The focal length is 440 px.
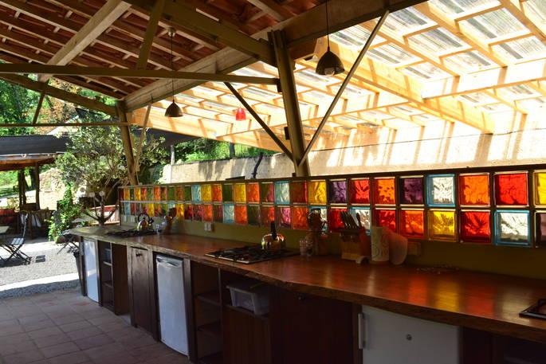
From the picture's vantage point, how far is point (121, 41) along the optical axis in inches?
240

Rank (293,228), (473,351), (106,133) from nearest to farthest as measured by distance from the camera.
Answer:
(473,351)
(293,228)
(106,133)

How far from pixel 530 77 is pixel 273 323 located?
16.8 feet

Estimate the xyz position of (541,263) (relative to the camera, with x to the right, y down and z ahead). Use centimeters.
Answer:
(134, 40, 219)

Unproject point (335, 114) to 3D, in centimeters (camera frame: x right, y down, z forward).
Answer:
(120, -129, 842)

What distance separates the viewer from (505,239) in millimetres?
2311

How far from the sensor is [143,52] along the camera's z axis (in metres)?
4.35

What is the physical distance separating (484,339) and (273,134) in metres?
3.65

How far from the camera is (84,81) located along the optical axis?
26.2 feet

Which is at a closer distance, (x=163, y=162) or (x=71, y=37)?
(x=71, y=37)

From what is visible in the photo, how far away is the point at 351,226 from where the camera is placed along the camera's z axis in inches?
115

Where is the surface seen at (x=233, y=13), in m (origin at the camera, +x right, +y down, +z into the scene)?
(-0.44, -1.85, 4.84)

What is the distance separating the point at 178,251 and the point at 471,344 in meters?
2.43

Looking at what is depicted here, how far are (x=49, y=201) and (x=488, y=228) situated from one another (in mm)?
16673

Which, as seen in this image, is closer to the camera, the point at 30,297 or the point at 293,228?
the point at 293,228

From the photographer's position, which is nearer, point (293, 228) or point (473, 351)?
point (473, 351)

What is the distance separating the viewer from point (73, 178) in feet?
33.9

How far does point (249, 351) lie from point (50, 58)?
20.9ft

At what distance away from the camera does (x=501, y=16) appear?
4.70 metres

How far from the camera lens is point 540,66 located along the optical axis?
569 cm

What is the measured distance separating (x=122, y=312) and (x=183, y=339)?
1.75m

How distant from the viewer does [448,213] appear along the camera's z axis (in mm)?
2549

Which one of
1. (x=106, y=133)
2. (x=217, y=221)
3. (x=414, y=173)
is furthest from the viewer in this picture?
(x=106, y=133)
